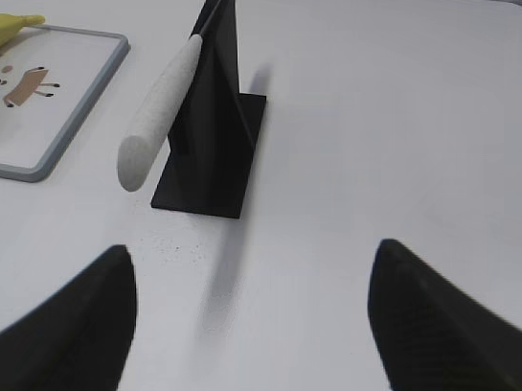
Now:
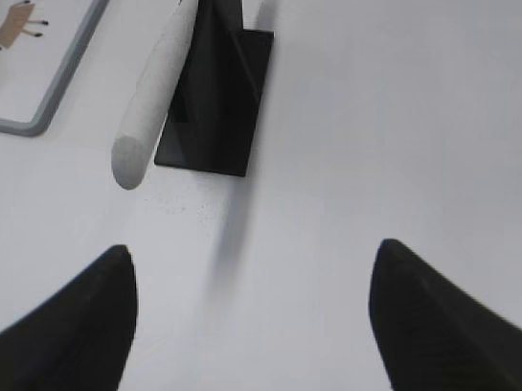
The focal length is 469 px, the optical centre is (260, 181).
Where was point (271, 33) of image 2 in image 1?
[264, 96]
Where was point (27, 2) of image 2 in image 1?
[41, 68]
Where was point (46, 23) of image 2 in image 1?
[57, 86]
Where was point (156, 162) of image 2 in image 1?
[154, 204]
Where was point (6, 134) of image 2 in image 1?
[8, 179]
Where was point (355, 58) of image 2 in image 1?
[343, 119]
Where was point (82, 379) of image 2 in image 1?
on the gripper
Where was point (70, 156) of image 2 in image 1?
[69, 199]
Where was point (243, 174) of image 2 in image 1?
[238, 217]
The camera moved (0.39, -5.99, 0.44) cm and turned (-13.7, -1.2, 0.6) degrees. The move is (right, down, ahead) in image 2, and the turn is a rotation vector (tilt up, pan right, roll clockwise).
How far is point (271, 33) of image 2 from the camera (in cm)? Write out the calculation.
Same point in image 1: (264, 96)
Lens distortion: small
Without the rotation = (264, 96) rotated by (13.7, 1.2, -0.6) degrees = (273, -28)
Parallax in y = -28 − 33 = -61 px
Pixels from centre = -28 − 181 = -209 px
Depth = (focal length × move down − pixels from centre × move ahead) / parallax = (469 × (-5.99) − (-209) × 0.44) / (-61) = (-2809.31 − (-91.96)) / (-61) = -2717.35 / (-61) = 44.5 cm
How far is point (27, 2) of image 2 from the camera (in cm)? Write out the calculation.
Same point in image 1: (41, 68)
Lens distortion: small
Without the rotation = (41, 68) rotated by (13.7, 1.2, -0.6) degrees = (32, -56)
Parallax in y = -56 − 2 = -58 px
Pixels from centre = -56 − 181 = -237 px
Depth = (focal length × move down − pixels from centre × move ahead) / parallax = (469 × (-5.99) − (-237) × 0.44) / (-58) = (-2809.31 − (-104.28)) / (-58) = -2705.03 / (-58) = 46.6 cm
